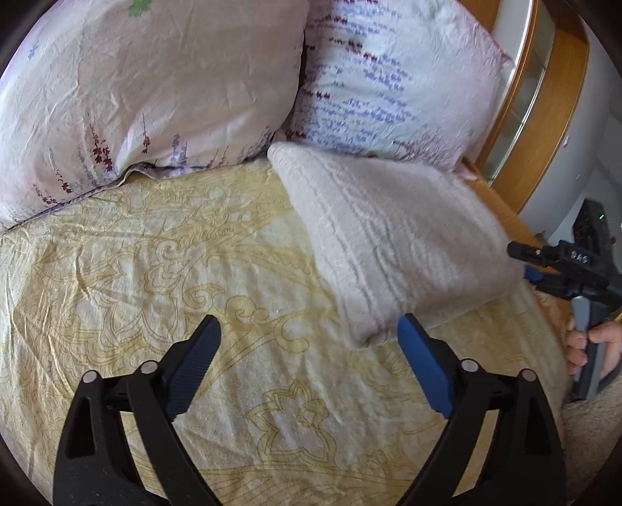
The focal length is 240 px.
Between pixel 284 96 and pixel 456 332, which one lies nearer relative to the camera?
pixel 456 332

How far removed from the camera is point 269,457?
95 mm

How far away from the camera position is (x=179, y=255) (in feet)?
0.57

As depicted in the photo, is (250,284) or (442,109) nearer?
(250,284)

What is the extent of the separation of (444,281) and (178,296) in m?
0.19

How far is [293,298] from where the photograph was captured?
0.570 ft

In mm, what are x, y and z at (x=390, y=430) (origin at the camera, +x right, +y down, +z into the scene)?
(52, 114, 116)

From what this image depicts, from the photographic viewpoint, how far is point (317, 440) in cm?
10.8

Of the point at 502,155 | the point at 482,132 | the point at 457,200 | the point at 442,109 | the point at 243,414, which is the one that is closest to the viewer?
the point at 243,414

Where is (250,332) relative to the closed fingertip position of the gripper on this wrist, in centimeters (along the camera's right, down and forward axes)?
(-3.9, 1.7, 1.8)

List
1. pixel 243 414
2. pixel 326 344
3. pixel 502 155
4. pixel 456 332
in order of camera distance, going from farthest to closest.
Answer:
pixel 502 155
pixel 456 332
pixel 326 344
pixel 243 414

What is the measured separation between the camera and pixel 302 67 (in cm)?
25.7

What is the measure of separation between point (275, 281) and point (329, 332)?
5.6 cm

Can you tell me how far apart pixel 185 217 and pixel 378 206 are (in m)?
0.17

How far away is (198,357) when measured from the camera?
0.08m

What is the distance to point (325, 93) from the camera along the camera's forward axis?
266mm

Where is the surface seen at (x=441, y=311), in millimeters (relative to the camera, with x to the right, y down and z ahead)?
(92, 40, 146)

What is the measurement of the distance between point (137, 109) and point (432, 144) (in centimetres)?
41.9

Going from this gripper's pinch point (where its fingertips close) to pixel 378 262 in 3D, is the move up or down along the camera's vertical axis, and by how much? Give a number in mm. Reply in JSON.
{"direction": "up", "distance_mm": 30}

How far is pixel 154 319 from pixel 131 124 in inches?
7.18

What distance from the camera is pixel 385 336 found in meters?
0.12

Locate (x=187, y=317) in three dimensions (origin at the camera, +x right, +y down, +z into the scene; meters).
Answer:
(-0.083, 0.043, 0.144)

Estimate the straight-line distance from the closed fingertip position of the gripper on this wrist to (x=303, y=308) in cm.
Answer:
3.9

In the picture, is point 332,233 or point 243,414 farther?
point 332,233

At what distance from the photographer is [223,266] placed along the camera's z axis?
0.18 meters

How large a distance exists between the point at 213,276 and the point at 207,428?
0.11 metres

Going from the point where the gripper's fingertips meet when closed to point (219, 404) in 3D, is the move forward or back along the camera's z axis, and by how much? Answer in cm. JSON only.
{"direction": "back", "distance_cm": 2.0}
